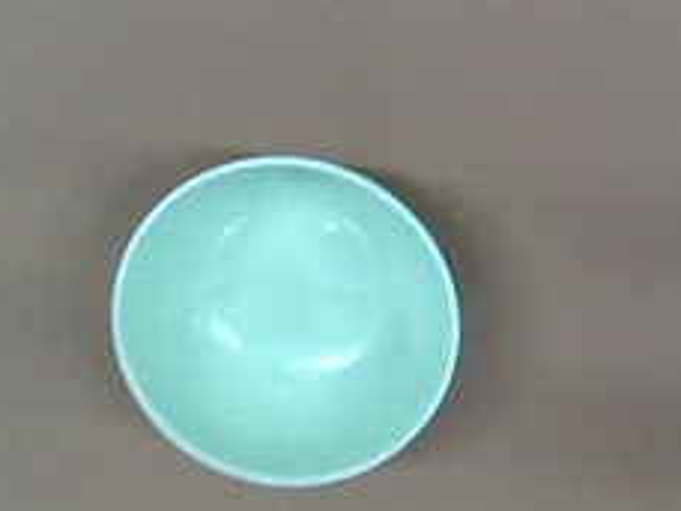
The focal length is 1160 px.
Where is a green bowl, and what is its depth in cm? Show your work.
Position in the image: (285, 318)
Endpoints: (164, 200), (407, 443)
Size in pixels = √((407 - 164)² + (443 - 200)²) = 344 px
Real size ≈ 13.9 cm
Depth = focal length × real size / size in pixels = 1160 × 13.9 / 344 = 46.9 cm
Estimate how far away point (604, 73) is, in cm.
47.2
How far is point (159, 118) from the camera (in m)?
0.485
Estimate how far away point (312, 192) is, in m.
0.484
